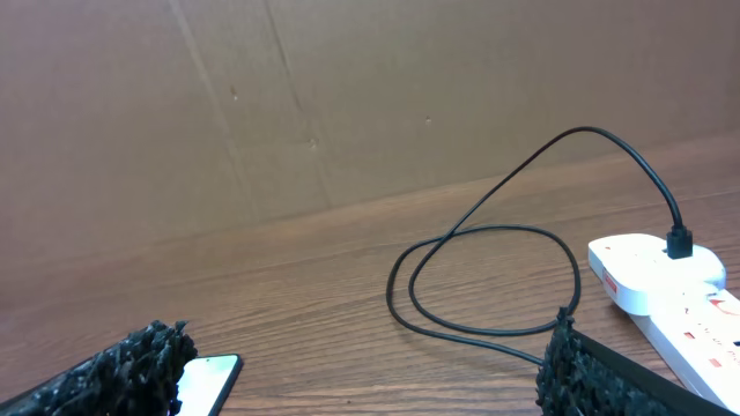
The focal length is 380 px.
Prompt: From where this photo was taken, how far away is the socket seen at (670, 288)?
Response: Roughly 261 mm.

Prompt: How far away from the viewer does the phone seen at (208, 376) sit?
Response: I'd say 361 mm.

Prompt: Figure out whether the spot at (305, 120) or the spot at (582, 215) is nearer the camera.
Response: The spot at (582, 215).

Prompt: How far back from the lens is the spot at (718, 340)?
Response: 240 mm or so.

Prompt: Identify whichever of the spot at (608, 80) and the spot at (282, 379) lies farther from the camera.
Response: The spot at (608, 80), I'd say.

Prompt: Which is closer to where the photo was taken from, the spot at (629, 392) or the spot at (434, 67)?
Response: The spot at (629, 392) is closer to the camera.

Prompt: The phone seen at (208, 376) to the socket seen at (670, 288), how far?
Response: I'd say 395 mm.

